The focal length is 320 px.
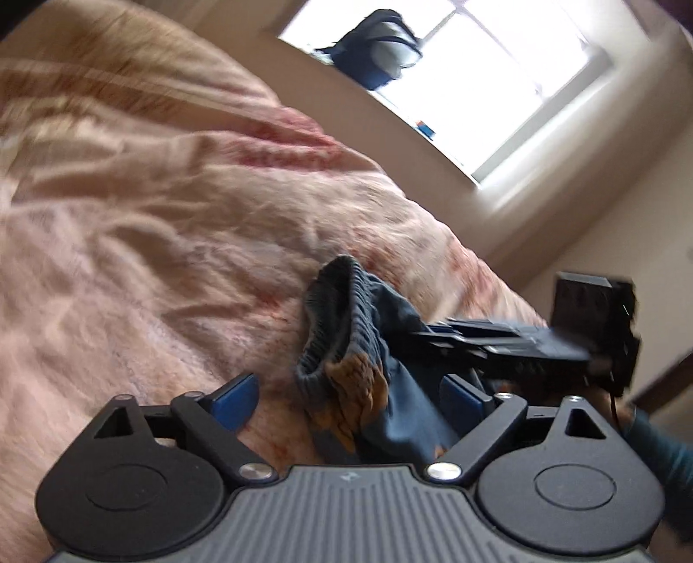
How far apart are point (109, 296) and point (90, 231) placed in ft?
0.12

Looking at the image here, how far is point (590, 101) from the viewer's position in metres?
1.04

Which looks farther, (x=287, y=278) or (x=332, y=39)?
(x=332, y=39)

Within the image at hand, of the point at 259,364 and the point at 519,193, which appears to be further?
the point at 519,193

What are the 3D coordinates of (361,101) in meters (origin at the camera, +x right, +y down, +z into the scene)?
(0.051, -0.880, 1.262)

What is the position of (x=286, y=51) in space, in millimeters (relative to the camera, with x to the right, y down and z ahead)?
(-283, -1080, 1097)

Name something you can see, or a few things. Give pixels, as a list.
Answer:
- pants (360,347)
- bright window (498,74)

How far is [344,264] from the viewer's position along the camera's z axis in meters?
0.18

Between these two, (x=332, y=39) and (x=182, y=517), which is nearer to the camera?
(x=182, y=517)

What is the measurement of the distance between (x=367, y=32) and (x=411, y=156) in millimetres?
661

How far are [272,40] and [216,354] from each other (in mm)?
1505

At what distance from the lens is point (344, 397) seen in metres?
0.13

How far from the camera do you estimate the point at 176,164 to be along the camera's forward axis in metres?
0.16

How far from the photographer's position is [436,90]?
62.16 inches

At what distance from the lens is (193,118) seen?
0.607ft

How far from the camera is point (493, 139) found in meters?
1.72

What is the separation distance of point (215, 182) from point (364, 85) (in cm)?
144.4

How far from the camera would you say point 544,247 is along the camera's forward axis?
147.6 centimetres
